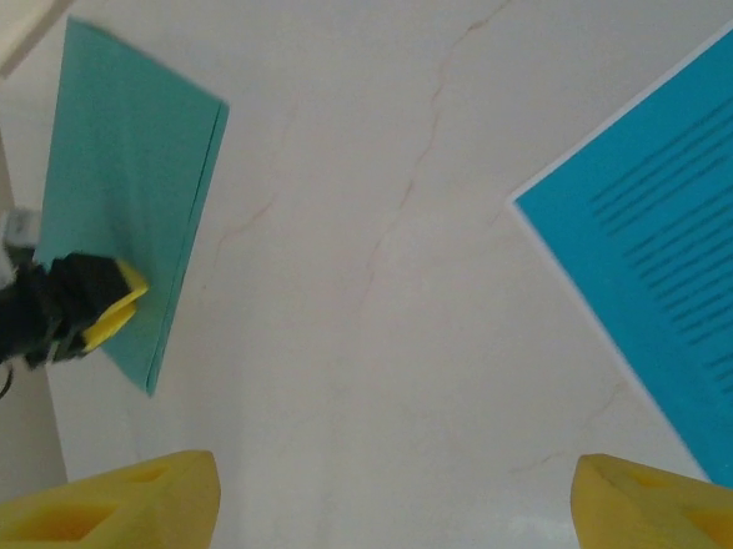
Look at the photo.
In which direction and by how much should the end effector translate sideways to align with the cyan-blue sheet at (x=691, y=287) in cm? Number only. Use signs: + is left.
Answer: -13.8
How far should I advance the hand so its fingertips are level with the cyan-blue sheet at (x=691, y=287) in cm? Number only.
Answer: 13.7
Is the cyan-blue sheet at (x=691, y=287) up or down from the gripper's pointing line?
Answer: down
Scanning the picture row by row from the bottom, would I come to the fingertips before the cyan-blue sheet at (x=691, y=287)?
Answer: yes
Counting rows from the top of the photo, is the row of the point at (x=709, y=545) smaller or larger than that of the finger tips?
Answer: larger
